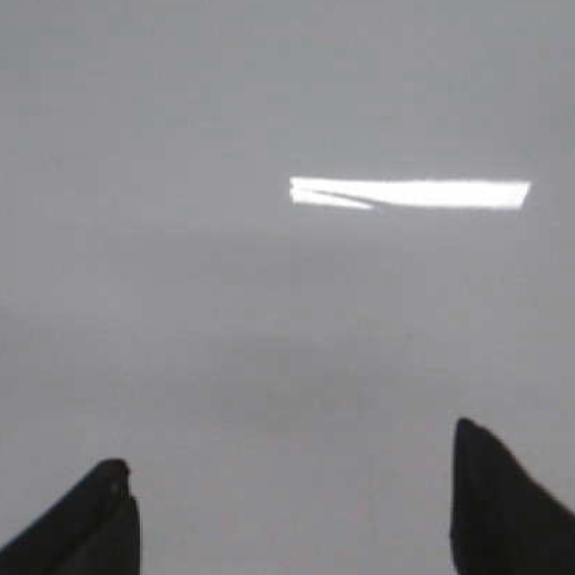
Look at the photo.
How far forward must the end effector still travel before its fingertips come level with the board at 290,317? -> Roughly 245 millimeters ahead of the tips.
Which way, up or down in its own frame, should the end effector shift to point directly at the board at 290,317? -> It's down.
